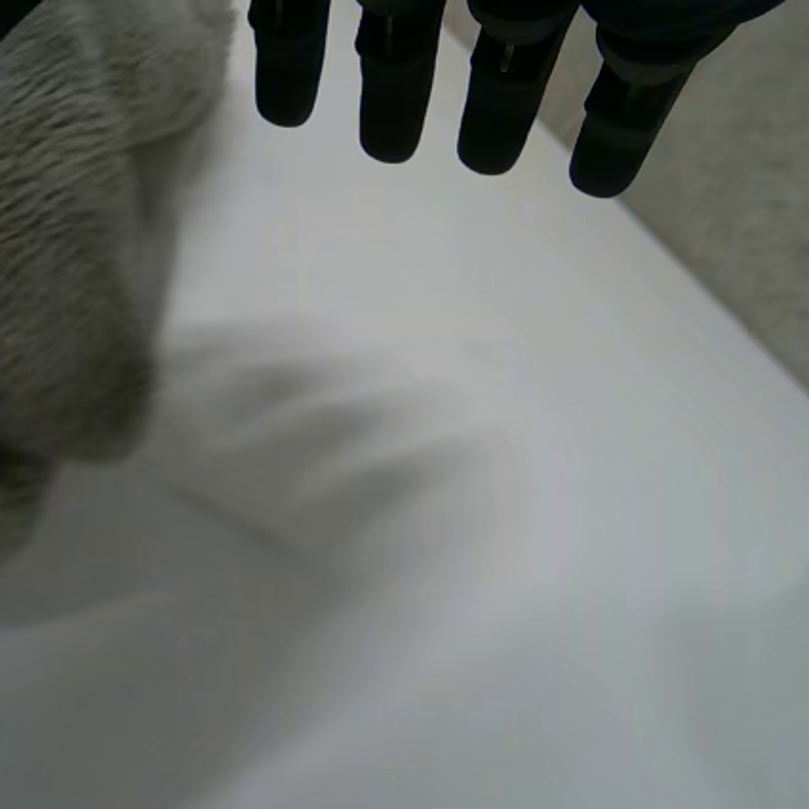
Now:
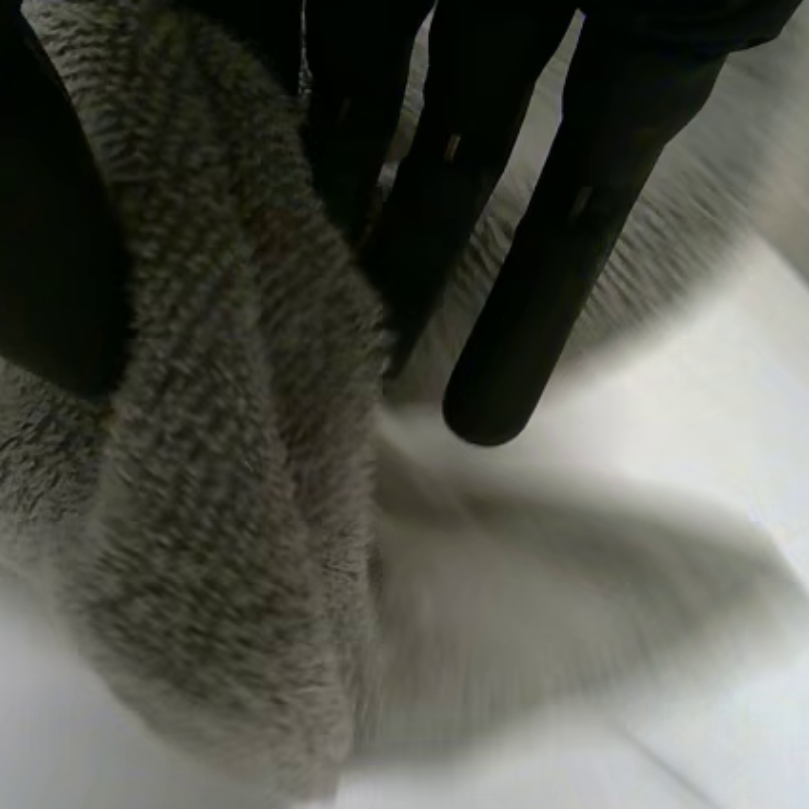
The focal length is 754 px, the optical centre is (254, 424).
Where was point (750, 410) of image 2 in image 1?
[431, 189]
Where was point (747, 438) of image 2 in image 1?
[420, 213]
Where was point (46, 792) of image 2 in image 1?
out of view
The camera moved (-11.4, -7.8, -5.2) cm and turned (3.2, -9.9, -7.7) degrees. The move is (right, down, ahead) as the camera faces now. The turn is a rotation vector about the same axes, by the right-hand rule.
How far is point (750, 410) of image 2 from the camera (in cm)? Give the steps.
In image 1: (431, 189)
Lens distortion: small
Without the rotation = (431, 189) rotated by (-3.2, 9.9, 7.7) degrees = (601, 257)
Disparity in y = 257 - 410 = -153 px
Pixels from centre = 257 - 424 = -167 px
Depth = (focal length × move down - pixels from centre × move ahead) / disparity = (754 × (-7.8) - (-167) × (-5.2)) / (-153) = (-5881.2 - 868.4) / (-153) = -6749.6 / (-153) = 44.1 cm
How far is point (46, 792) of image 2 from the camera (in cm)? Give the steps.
In image 1: out of view, so can't triangulate
Depth ≈ 17.1 cm
